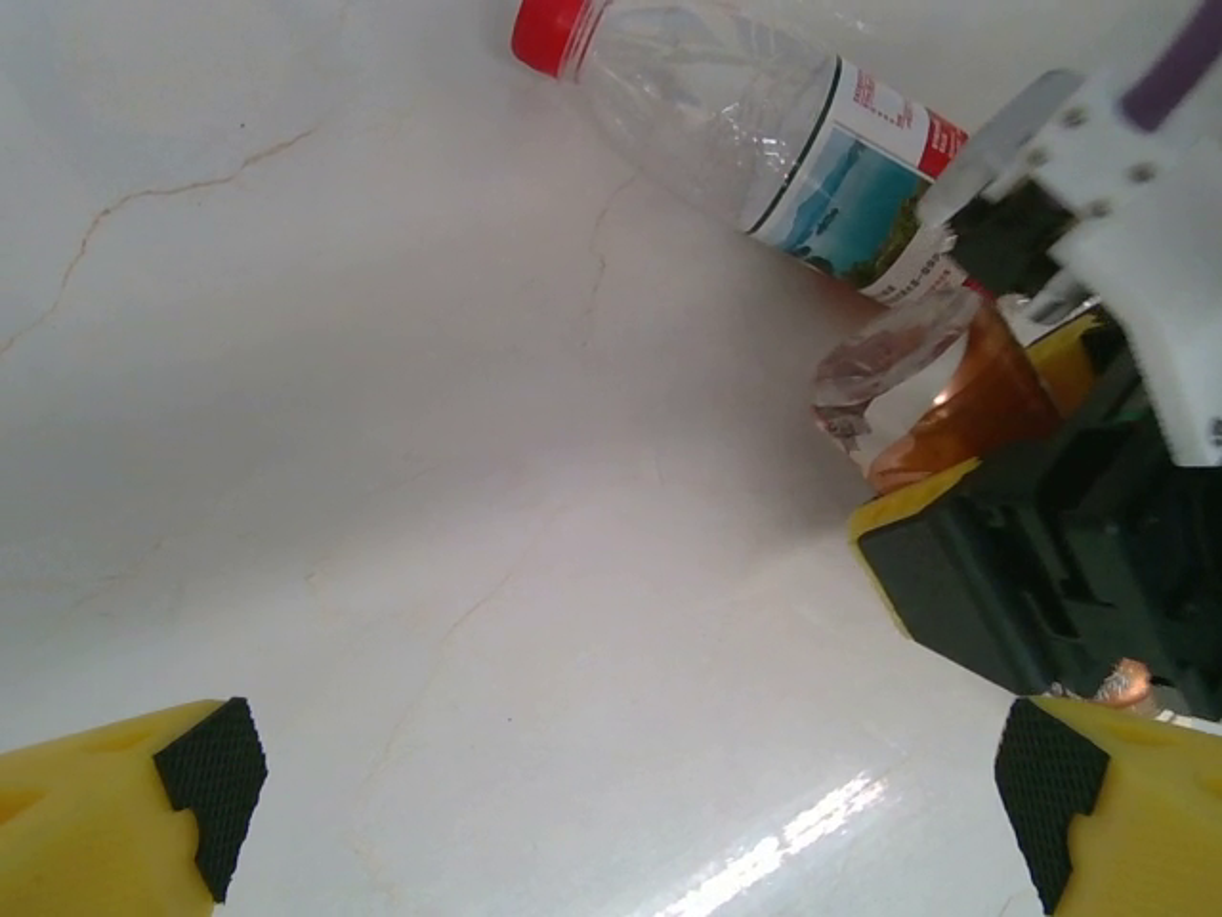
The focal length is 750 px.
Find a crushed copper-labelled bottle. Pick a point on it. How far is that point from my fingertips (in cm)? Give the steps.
Where the fingertips would meet: at (624, 736), depth: about 9.4 cm
Crushed copper-labelled bottle: at (936, 386), depth: about 19.0 cm
Ahead = object depth - fingertip depth = 19.0 - 9.4 = 9.6 cm
Right of the fingertips: about 8.1 cm
Down from the fingertips: about -5.3 cm
Straight-line distance = sqrt(ahead^2 + right^2 + down^2) = sqrt(9.6^2 + 8.1^2 + (-5.3)^2) = 13.6 cm
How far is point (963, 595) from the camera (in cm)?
17.5
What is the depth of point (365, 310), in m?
0.244
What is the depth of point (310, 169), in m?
0.249
